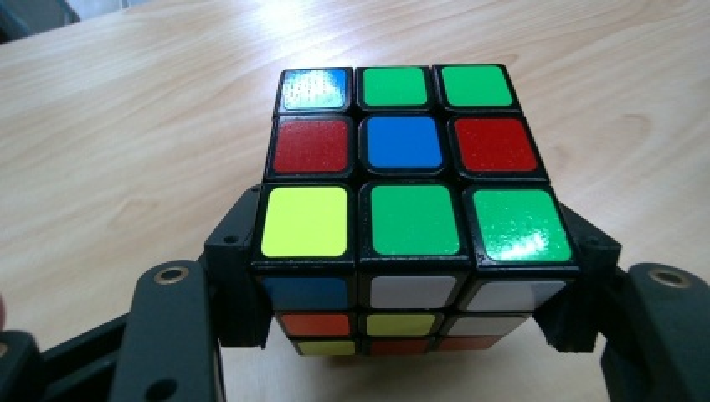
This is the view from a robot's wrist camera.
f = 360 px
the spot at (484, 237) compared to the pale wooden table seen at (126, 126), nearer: the spot at (484, 237)
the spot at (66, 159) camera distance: 0.178 m
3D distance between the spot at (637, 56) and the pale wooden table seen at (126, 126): 0.266 m
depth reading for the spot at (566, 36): 0.198 m
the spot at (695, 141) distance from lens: 0.151 m
